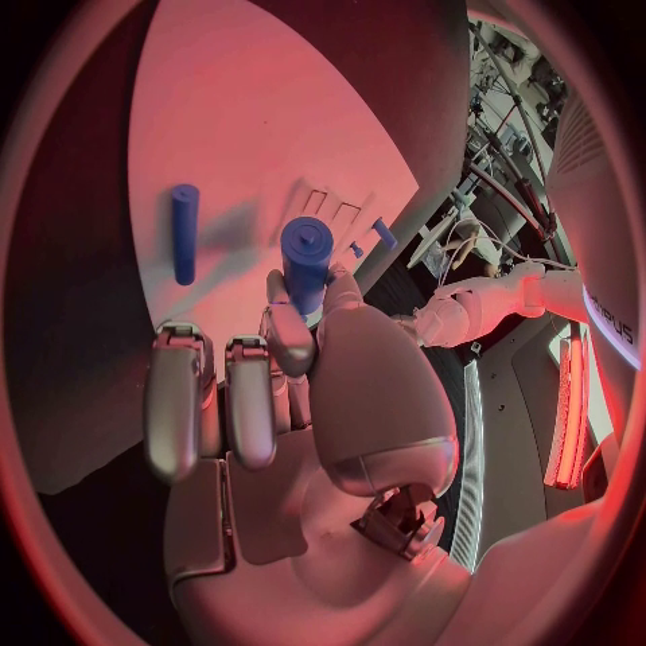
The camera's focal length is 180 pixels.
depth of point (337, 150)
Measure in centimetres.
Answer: I'd say 11.6 cm.
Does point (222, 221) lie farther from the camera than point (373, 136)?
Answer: No
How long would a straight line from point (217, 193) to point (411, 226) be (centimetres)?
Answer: Around 52.2 cm, point to point.
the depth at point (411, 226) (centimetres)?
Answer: About 45.8 cm from the camera.
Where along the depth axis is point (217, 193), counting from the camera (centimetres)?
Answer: About 8.5 cm.
